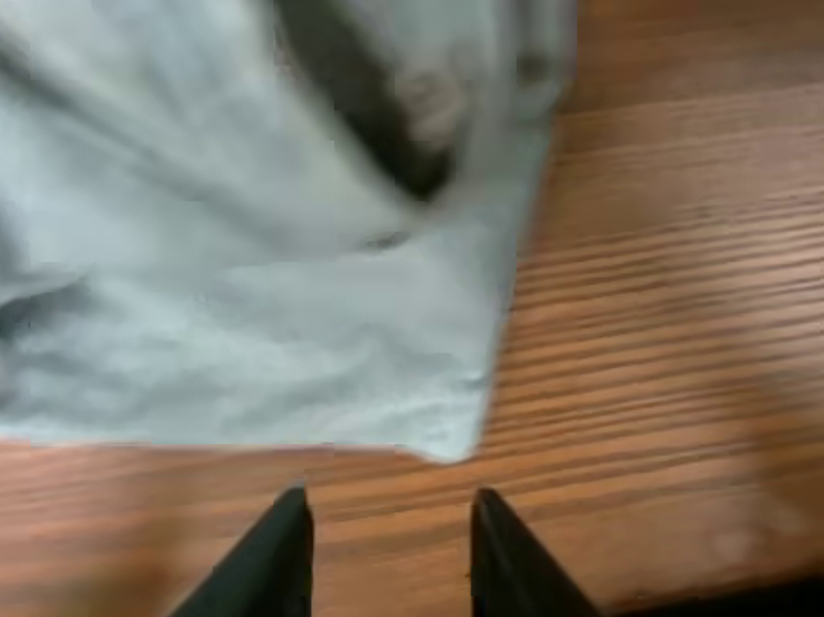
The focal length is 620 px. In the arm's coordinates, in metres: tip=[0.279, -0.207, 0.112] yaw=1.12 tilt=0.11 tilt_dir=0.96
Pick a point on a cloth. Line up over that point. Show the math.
Cloth: pixel (118, 253)
Going straight down, the gripper lands at: (355, 236)
Gap right in the picture ≈ -0.076 m
Gap up in the picture ≈ -0.003 m
Picture right, in the arm's axes = (cos(yaw), sin(yaw)) = (cos(1.12), sin(1.12)) = (0.436, 0.900)
Picture up, in the arm's axes = (-sin(yaw), cos(yaw)) = (-0.900, 0.436)
Move = gap right × picture right + gap up × picture up = -0.076 × (0.436, 0.900) + (-0.003) × (-0.900, 0.436) = (-0.030, -0.070) m
Goal = tip + move = (0.279, -0.207) + (-0.030, -0.070) = (0.249, -0.277) m
Distance to move = √((-0.030)² + (-0.070)²) = 0.076 m
Lined up before moving (within 0.02 m)? 0.076 ≥ 0.02, so no
